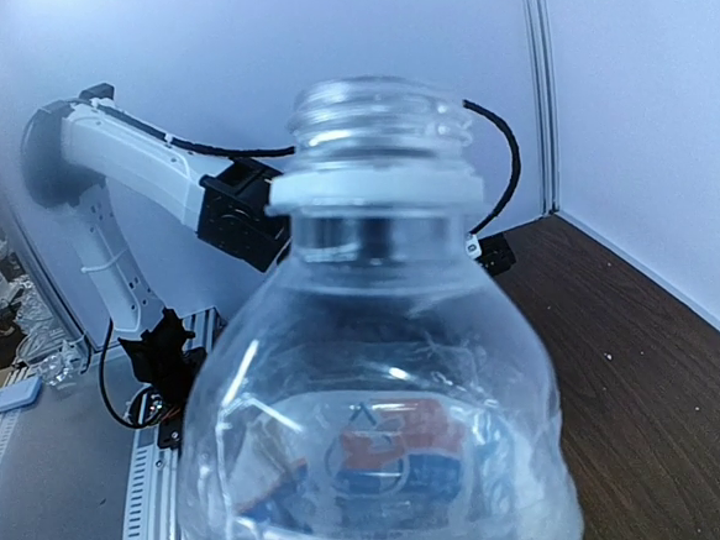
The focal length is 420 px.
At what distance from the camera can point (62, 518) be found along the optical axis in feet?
1.342

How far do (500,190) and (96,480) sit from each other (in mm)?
866

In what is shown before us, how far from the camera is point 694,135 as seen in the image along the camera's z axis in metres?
0.419

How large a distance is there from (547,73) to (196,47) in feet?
2.026

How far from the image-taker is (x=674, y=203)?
49.5 centimetres

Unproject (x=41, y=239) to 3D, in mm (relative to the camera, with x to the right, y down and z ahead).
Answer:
(-568, -54, 597)

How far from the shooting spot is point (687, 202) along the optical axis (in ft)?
1.540

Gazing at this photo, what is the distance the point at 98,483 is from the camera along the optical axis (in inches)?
18.01

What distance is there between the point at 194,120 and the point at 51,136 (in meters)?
0.296

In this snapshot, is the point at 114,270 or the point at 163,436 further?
the point at 163,436

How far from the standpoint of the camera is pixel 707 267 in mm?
458

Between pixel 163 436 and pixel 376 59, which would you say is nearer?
pixel 163 436

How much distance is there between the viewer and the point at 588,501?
0.326 m

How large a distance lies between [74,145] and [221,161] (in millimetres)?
156

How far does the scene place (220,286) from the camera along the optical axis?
0.749 meters

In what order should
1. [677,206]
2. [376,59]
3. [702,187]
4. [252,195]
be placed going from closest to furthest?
1. [252,195]
2. [702,187]
3. [677,206]
4. [376,59]

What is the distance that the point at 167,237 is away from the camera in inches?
26.70

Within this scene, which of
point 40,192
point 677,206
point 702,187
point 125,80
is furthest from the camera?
point 125,80

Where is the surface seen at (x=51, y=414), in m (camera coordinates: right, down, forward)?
(-0.566, 0.262, 0.591)

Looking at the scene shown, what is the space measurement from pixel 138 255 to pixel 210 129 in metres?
0.259

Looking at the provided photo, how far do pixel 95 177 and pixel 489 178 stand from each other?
0.671 meters

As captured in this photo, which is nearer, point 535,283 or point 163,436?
point 163,436

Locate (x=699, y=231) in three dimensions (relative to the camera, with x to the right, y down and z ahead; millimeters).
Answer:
(484, -55, 460)
